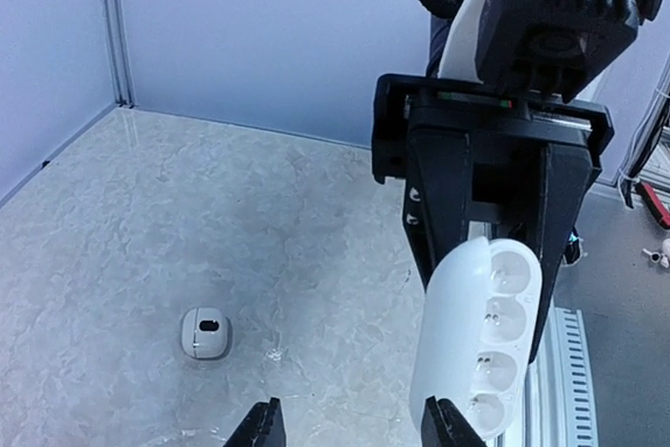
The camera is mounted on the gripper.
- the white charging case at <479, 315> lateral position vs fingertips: 3.7 cm right
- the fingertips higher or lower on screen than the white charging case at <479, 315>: lower
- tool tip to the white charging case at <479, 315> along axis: 2.5 cm
